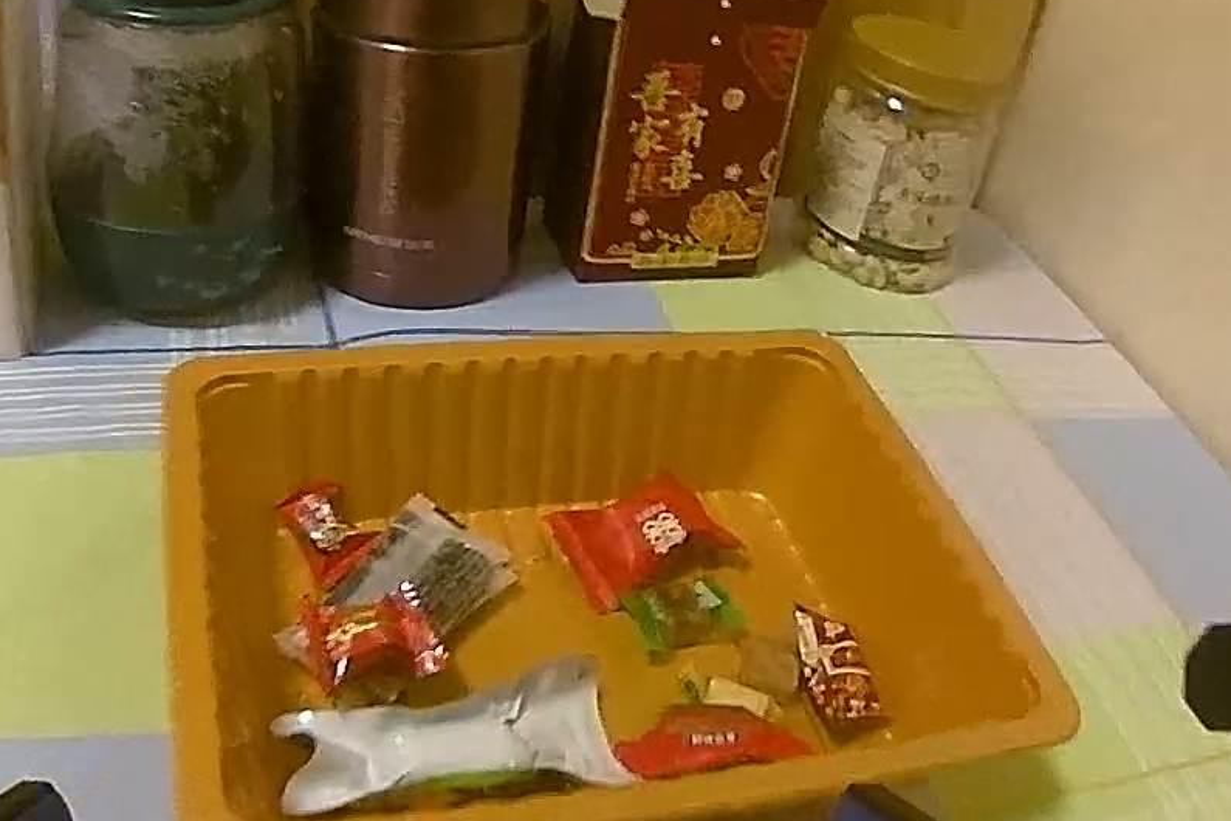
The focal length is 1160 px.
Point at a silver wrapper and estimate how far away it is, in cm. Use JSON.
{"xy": [438, 748], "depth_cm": 34.8}
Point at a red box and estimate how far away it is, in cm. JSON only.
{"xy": [685, 138], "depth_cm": 54.4}
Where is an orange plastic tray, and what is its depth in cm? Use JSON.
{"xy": [946, 522], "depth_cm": 38.3}
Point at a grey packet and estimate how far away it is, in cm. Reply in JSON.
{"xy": [443, 561], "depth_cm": 41.0}
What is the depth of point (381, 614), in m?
0.375
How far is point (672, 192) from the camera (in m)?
0.563
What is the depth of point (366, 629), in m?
0.370
